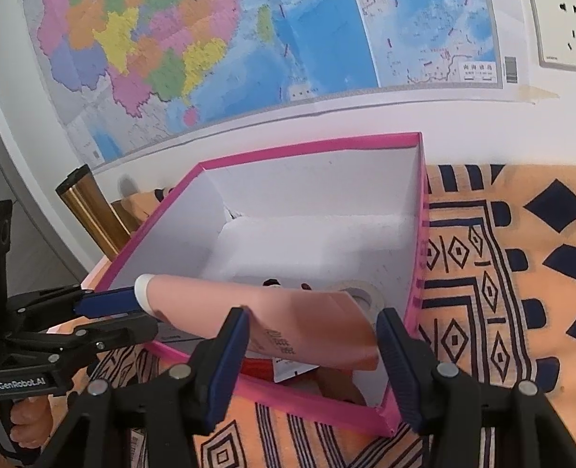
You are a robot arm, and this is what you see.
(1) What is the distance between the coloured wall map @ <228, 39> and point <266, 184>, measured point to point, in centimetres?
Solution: 19.3 centimetres
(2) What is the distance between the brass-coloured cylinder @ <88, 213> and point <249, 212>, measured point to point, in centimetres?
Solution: 32.2 centimetres
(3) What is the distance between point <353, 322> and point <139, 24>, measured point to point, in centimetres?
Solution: 46.9 centimetres
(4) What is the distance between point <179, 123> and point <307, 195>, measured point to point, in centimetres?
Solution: 24.1 centimetres
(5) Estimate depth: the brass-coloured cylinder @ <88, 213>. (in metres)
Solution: 0.452 metres
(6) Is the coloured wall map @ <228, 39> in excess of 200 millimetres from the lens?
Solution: yes
